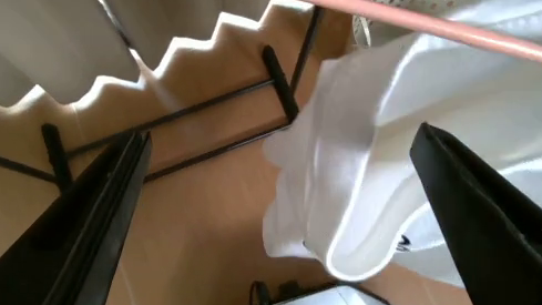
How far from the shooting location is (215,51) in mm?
1210

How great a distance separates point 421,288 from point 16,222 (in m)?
1.216

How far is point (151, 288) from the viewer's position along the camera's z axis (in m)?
1.015

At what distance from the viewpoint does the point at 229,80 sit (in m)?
1.186

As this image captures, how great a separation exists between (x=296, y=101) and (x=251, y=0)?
0.336 metres

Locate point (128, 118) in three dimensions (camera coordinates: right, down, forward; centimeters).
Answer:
(-45.8, -11.0, 112.8)

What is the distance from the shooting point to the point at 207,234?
1.063 m

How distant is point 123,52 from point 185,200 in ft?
1.518

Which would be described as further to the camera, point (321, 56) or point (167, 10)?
point (321, 56)

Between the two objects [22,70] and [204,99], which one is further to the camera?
[204,99]

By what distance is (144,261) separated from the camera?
3.389 ft

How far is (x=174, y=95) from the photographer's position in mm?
1158

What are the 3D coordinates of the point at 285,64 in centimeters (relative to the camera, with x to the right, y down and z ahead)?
(4.6, -29.4, 121.3)

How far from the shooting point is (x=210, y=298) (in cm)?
101.6

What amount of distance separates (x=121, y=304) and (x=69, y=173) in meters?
0.419

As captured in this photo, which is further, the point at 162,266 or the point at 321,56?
the point at 321,56

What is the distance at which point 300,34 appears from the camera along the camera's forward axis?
1246mm

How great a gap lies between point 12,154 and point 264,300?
0.886 meters

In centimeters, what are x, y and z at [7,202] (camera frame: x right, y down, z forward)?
(-80.5, 15.2, 105.0)

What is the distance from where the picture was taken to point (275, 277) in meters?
1.043

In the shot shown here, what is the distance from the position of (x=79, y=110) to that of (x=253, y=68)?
580 millimetres
